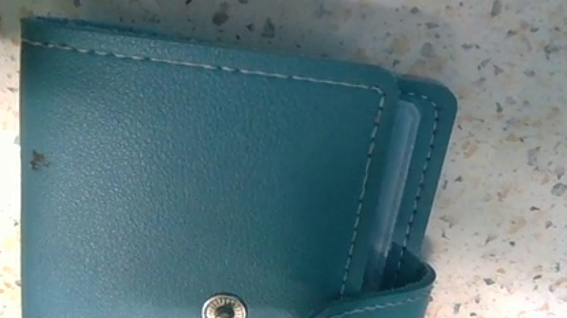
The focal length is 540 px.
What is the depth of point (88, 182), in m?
0.10
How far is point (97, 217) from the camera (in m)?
0.10
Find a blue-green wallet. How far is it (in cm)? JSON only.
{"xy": [196, 172], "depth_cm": 9.5}
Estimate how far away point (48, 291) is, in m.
0.10
